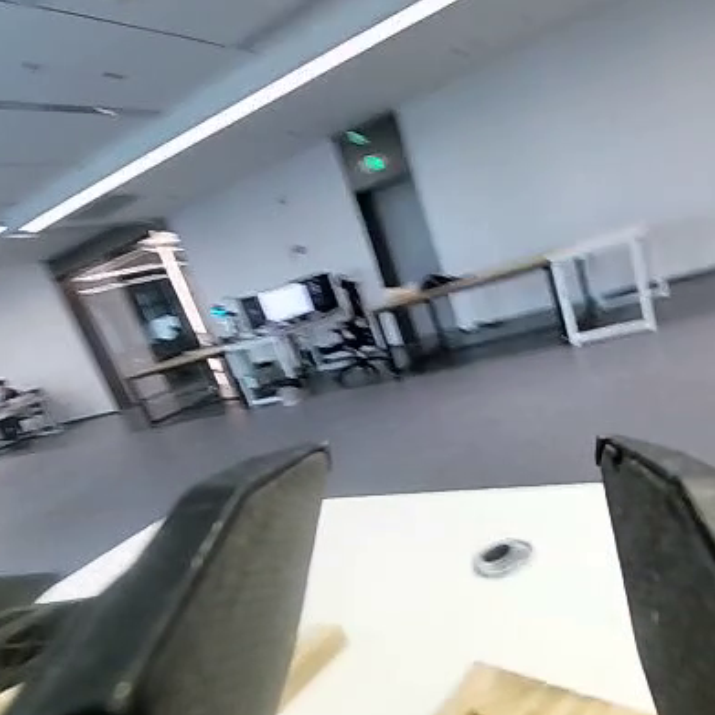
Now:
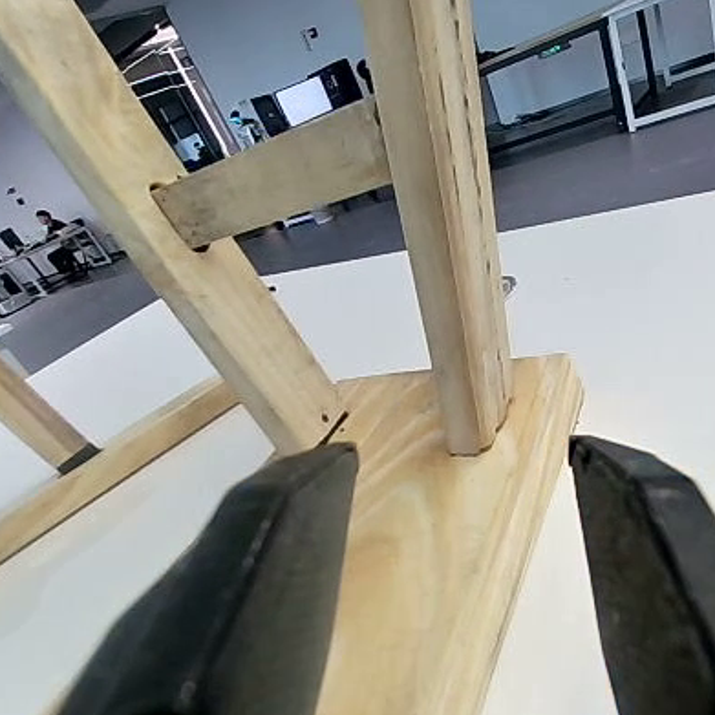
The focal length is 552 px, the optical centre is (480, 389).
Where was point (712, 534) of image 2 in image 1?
on the gripper
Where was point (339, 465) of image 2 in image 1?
on the gripper
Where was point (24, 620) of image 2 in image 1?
out of view
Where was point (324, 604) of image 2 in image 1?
on the gripper
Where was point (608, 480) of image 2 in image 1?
on the gripper
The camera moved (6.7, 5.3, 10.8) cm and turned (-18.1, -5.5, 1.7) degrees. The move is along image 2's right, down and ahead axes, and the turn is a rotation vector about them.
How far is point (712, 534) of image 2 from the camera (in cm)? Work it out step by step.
Match in image 1: it moves with the camera, so can't triangulate
Depth by eye ≈ 6.5 cm
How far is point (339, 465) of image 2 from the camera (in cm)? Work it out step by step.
Match in image 1: it moves with the camera, so can't triangulate
Depth by eye ≈ 9.2 cm
